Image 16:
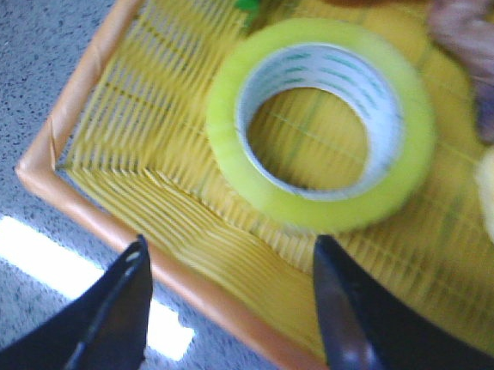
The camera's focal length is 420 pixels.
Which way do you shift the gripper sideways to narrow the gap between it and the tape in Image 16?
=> Right.
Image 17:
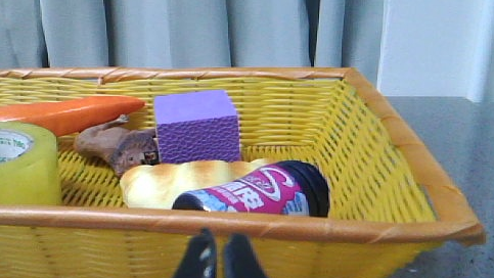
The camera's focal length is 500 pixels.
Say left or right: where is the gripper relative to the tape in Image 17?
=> Right.
